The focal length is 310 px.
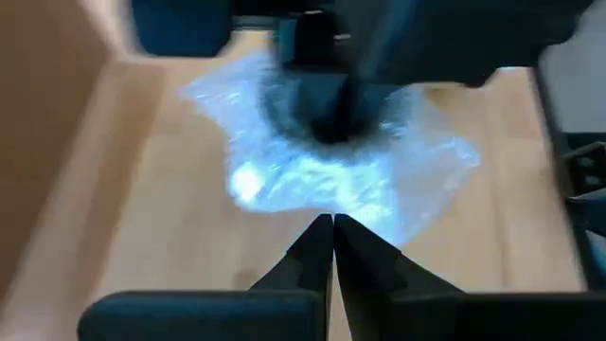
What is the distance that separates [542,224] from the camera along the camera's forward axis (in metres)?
0.278

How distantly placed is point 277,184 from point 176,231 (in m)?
0.088

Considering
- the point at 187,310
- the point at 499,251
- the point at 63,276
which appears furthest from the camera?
the point at 499,251

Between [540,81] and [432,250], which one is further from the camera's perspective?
[540,81]

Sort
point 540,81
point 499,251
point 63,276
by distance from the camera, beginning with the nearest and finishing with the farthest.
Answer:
point 63,276 → point 499,251 → point 540,81

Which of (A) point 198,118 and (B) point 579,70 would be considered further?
(B) point 579,70

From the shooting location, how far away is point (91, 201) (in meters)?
0.239

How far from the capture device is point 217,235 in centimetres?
24.1

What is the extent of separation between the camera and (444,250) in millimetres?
258

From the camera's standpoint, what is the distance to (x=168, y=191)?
0.249 m

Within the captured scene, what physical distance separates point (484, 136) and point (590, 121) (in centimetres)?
13.1

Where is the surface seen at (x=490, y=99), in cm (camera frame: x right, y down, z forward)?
(19.9, -7.9, 32.6)

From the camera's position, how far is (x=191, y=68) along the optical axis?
0.296 meters

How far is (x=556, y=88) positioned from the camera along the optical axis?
344 mm

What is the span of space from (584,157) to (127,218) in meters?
0.411

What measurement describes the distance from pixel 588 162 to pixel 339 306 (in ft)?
0.878

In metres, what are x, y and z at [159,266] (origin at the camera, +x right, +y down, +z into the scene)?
(-0.109, 0.069, 0.227)

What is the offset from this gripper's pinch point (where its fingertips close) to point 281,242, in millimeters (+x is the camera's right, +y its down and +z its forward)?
(-29, 35, 136)

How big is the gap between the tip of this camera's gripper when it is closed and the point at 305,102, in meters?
0.101

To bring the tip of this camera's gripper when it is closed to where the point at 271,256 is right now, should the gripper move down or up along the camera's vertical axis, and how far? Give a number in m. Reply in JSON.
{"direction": "down", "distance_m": 0.045}

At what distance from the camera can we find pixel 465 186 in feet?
0.930

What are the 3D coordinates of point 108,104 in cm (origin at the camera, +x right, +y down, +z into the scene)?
(-17.4, -6.1, 26.8)

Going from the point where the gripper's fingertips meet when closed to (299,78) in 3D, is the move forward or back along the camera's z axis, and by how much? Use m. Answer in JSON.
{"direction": "forward", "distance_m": 0.067}

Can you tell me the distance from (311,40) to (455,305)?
0.524 feet

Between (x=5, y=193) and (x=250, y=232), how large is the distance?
0.153 m

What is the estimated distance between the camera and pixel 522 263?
0.262m

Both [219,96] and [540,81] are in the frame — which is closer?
[219,96]
